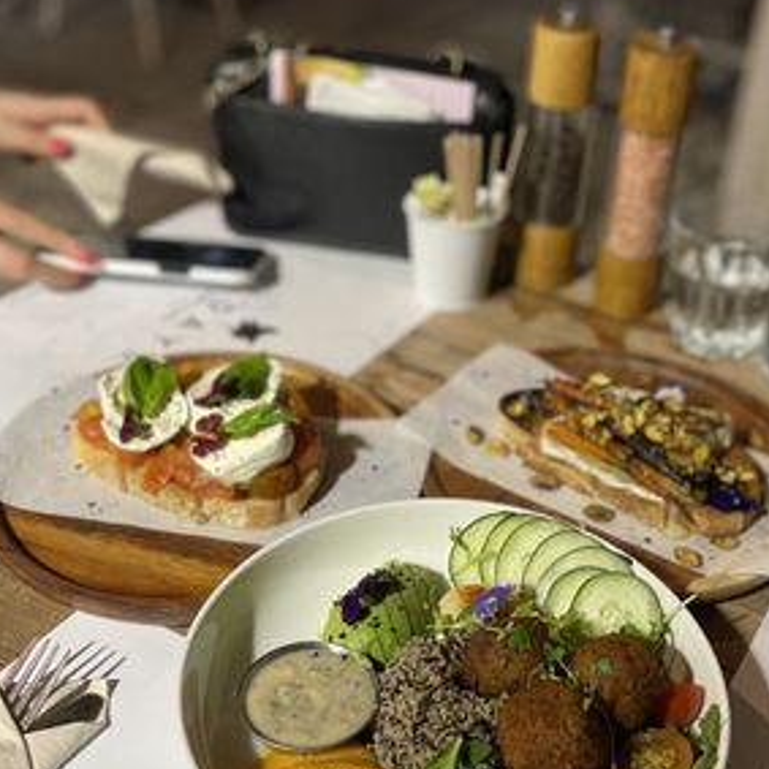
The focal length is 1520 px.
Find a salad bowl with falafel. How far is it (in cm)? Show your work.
Location: (455, 718)
Edge pixels: (183, 686), (721, 756)
Apparent size = √((721 − 183)² + (756 − 686)²) = 543 px
Physical size ≈ 24.0 cm
Depth = focal length × physical size ÷ apparent size = 1520 × 24.0 ÷ 543 = 67.2 cm
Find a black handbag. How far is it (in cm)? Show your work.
Location: (338, 161)
Edge pixels: (224, 202), (512, 115)
Apparent size = √((512 − 224)² + (202 − 115)²) = 301 px
Physical size ≈ 20.3 cm
Depth = focal length × physical size ÷ apparent size = 1520 × 20.3 ÷ 301 = 102.5 cm
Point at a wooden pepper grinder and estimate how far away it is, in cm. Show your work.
Location: (642, 169)
Edge pixels: (620, 316), (667, 28)
Apparent size = √((667 − 620)² + (316 − 28)²) = 292 px
Physical size ≈ 18.2 cm
Depth = focal length × physical size ÷ apparent size = 1520 × 18.2 ÷ 292 = 94.7 cm
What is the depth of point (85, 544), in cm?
79.7
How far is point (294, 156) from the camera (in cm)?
102.0
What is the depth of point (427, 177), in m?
0.999
